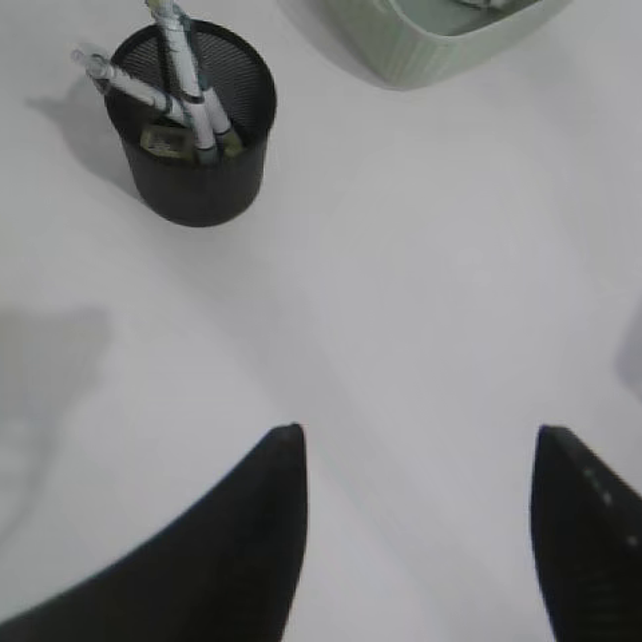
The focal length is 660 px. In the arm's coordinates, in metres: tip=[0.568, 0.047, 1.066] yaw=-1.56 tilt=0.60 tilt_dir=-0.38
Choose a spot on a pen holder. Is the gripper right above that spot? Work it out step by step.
Pen holder: at (193, 194)
Spot straight below the gripper: (291, 436)
Offset right in the picture ~ -0.062 m
Offset up in the picture ~ 0.130 m
Picture right, in the arm's axes = (cos(yaw), sin(yaw)) = (cos(-1.56), sin(-1.56)) = (0.011, -1.000)
Picture up, in the arm's axes = (-sin(yaw), cos(yaw)) = (1.000, 0.011)
Move = offset right * picture right + offset up * picture up = -0.062 * (0.011, -1.000) + 0.130 * (1.000, 0.011) = (0.129, 0.063) m
Target = tip + move = (0.568, 0.047) + (0.129, 0.063) = (0.697, 0.110) m
Distance to move = sqrt(0.129**2 + 0.063**2) = 0.144 m
Lined up (within 0.02 m)? 0.144 >= 0.02, so no
